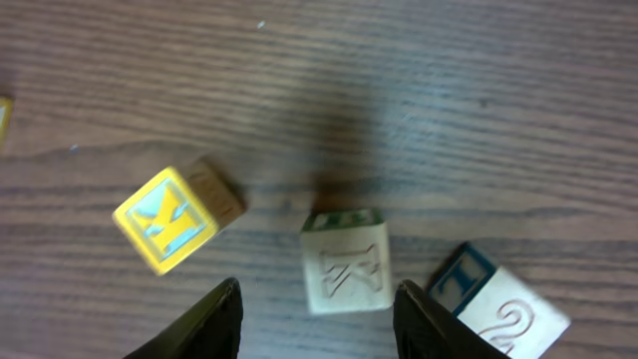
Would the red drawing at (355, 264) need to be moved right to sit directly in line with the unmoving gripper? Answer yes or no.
no

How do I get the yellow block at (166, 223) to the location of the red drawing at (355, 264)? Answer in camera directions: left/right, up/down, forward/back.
right: 0.066 m, down: 0.013 m, back: 0.005 m

